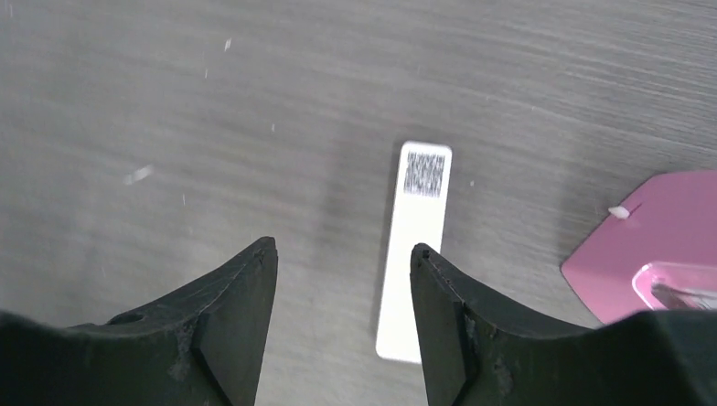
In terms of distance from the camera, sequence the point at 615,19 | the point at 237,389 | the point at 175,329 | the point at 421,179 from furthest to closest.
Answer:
1. the point at 615,19
2. the point at 421,179
3. the point at 237,389
4. the point at 175,329

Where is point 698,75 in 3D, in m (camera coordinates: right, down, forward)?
(0.248, -0.093, 0.293)

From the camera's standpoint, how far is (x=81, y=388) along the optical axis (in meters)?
0.046

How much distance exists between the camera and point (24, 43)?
31.6cm

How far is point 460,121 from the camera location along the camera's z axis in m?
0.298

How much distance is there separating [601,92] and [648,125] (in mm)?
42

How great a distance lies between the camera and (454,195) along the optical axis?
0.295m

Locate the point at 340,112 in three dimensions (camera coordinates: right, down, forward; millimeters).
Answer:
(-14, -69, 302)

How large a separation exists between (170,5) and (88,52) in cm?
7.7

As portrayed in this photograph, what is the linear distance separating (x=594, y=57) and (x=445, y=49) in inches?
4.34

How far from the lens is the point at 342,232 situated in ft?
0.975

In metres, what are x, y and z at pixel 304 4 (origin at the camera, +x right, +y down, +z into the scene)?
(-0.043, -0.156, 0.308)

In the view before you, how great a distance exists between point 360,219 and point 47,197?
0.825 ft

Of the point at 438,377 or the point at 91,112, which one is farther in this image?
the point at 91,112

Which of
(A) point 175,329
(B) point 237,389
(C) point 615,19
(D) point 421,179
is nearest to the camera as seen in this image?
(A) point 175,329

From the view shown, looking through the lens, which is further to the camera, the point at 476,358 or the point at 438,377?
the point at 438,377

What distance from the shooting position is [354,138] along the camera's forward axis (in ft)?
0.986

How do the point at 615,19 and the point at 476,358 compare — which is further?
the point at 615,19

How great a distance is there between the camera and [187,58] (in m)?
0.310

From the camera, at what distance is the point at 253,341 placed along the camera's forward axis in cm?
11.5

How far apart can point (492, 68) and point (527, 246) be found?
0.445 ft

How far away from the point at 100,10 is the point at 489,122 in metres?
0.323

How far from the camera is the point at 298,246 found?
0.298m
